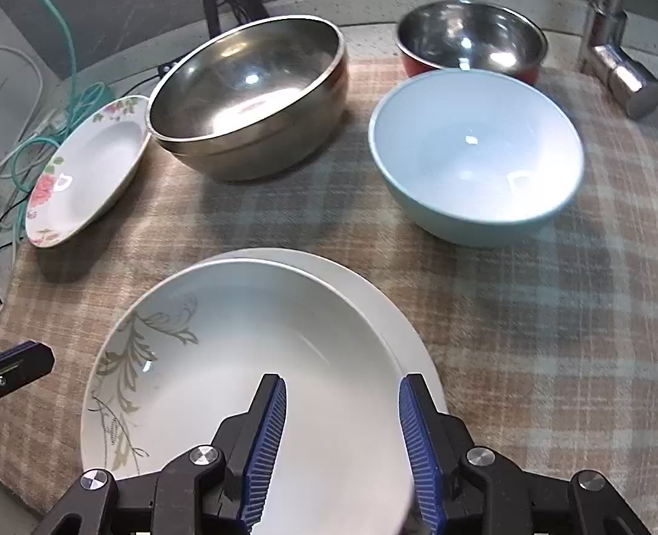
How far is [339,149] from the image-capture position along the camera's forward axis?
0.258m

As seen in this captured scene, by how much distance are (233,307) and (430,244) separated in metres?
0.114

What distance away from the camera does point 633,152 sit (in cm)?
20.5

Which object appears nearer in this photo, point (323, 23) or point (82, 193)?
point (323, 23)

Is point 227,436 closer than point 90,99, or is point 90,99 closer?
point 227,436

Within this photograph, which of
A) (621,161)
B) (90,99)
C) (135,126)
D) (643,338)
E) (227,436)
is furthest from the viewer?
(90,99)

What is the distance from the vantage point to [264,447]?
0.086 metres

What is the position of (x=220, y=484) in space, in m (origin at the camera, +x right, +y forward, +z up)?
(-0.024, 0.071, -0.047)

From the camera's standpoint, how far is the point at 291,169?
0.261 metres

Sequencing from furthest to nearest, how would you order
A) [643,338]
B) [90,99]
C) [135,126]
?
1. [90,99]
2. [135,126]
3. [643,338]

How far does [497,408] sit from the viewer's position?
0.548 ft

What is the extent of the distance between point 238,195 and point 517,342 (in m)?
0.206

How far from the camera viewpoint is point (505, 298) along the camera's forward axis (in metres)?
0.189

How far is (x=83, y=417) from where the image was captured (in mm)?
164

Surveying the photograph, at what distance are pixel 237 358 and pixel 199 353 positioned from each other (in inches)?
0.89

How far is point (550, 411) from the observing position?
0.158m

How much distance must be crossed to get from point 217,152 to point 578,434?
0.250 metres

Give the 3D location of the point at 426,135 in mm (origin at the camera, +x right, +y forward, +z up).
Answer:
(55, 202, 76)

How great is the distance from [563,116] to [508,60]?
0.355ft

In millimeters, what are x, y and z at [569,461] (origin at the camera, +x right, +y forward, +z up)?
(121, 144, -97)

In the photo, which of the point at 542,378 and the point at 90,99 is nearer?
the point at 542,378

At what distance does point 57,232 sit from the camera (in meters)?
0.285

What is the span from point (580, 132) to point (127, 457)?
14.35 inches
